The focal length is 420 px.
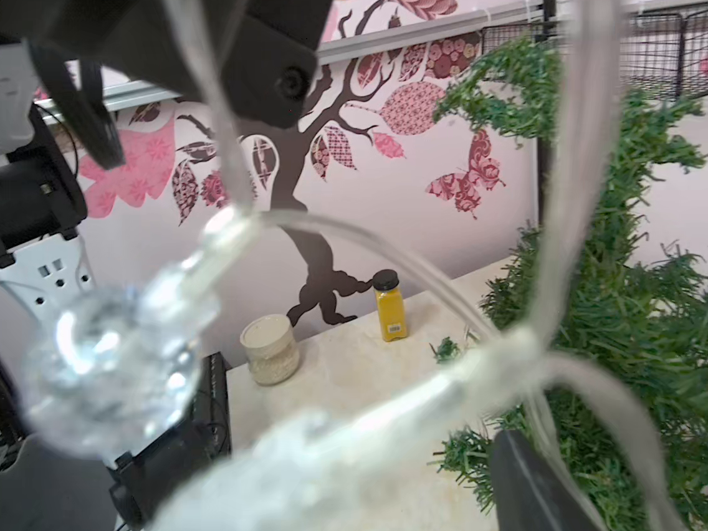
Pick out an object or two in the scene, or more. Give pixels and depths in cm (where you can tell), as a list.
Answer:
- globe bulb (106, 373)
- white jar (270, 349): 66.7 cm
- spice bottle (389, 307): 69.2 cm

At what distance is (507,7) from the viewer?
70.4cm

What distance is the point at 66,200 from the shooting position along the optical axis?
34.9 cm

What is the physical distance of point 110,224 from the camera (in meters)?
0.668

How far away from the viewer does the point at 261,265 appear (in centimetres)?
77.3

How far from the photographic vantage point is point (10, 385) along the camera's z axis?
0.708m

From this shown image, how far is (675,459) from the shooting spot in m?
0.234

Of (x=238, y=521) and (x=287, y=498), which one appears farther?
(x=287, y=498)

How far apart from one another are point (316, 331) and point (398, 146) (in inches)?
14.71

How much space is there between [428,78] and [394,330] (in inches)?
16.74

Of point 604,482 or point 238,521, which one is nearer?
point 238,521

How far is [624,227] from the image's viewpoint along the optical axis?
0.216 m

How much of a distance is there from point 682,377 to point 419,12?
664mm

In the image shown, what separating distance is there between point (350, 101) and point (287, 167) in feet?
0.498

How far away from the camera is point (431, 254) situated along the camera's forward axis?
871 mm

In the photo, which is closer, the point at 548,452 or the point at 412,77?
the point at 548,452

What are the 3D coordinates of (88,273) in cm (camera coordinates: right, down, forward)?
(-22.8, 0.3, 38.7)

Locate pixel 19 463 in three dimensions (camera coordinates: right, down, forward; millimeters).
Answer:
(-466, 254, 659)
